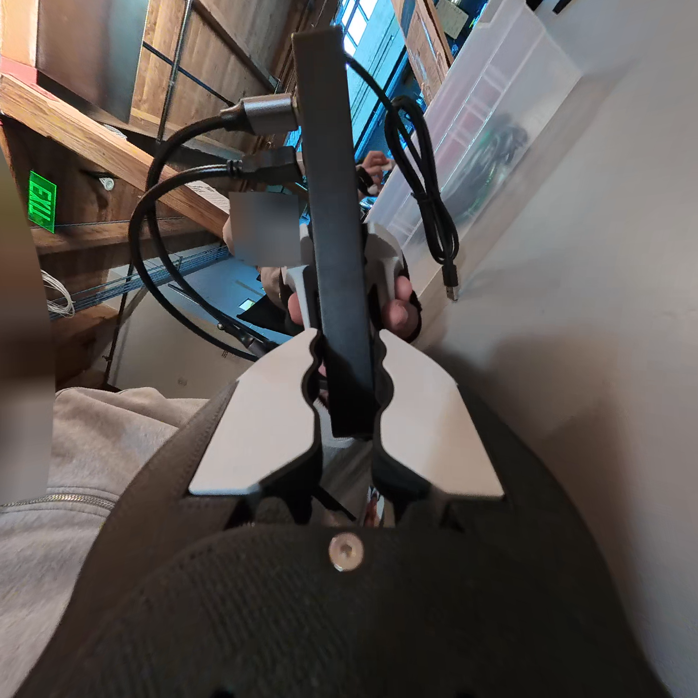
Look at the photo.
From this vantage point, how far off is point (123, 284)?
337.8 cm
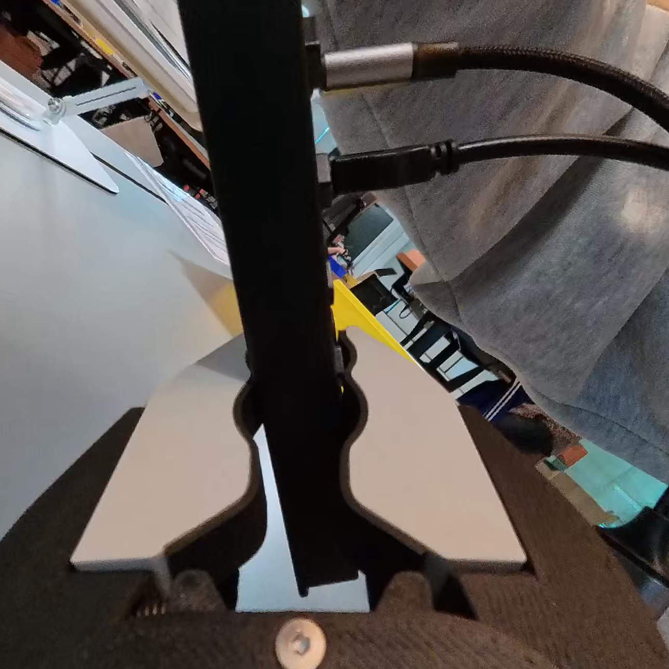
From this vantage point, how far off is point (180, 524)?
6.5 cm
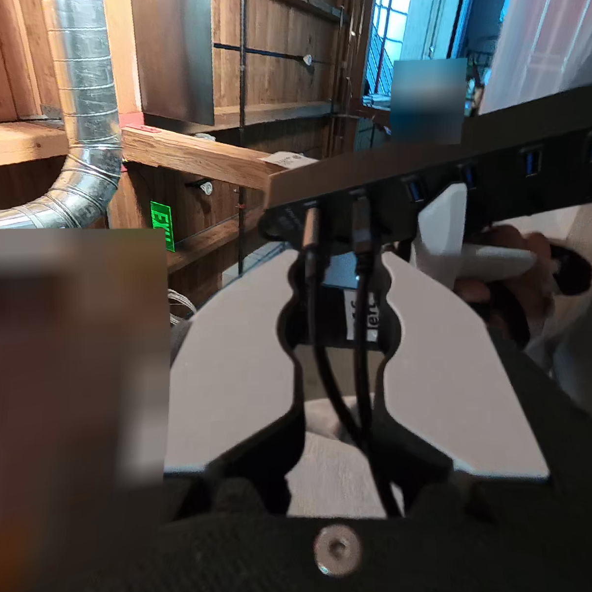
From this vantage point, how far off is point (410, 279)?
10.9 cm
